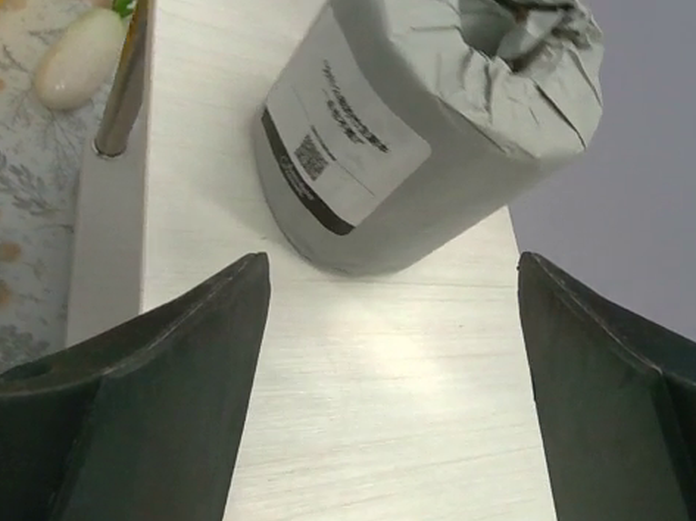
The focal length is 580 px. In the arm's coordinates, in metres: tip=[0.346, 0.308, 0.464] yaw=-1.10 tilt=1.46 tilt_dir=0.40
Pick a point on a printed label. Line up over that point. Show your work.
Printed label: pixel (343, 149)
Spot straight below the gripper: (261, 361)
Offset right in the image ~ 0.000 m
Offset up in the image ~ 0.059 m
Image right, in the arm's axes = (cos(yaw), sin(yaw)) = (cos(-1.10), sin(-1.10)) = (0.454, -0.891)
Image up, in the arm's axes = (-sin(yaw), cos(yaw)) = (0.891, 0.454)
Move = offset right * image right + offset up * image up = 0.000 * (0.454, -0.891) + 0.059 * (0.891, 0.454) = (0.053, 0.027) m
New position = tip + move = (0.346, 0.308) + (0.053, 0.027) = (0.399, 0.335) m
Distance to move = sqrt(0.053**2 + 0.027**2) = 0.059 m
Already lined up (within 0.02 m)? 0.059 >= 0.02, so no
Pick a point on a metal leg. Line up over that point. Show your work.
Metal leg: pixel (124, 100)
Spot straight below the gripper: (261, 361)
Offset right in the image ~ -0.079 m
Offset up in the image ~ 0.240 m
Image right, in the arm's axes = (cos(yaw), sin(yaw)) = (cos(-1.10), sin(-1.10)) = (0.454, -0.891)
Image up, in the arm's axes = (-sin(yaw), cos(yaw)) = (0.891, 0.454)
Move = offset right * image right + offset up * image up = -0.079 * (0.454, -0.891) + 0.240 * (0.891, 0.454) = (0.178, 0.179) m
New position = tip + move = (0.346, 0.308) + (0.178, 0.179) = (0.524, 0.487) m
Distance to move = sqrt(0.178**2 + 0.179**2) = 0.252 m
Already lined up (within 0.02 m)? 0.252 >= 0.02, so no
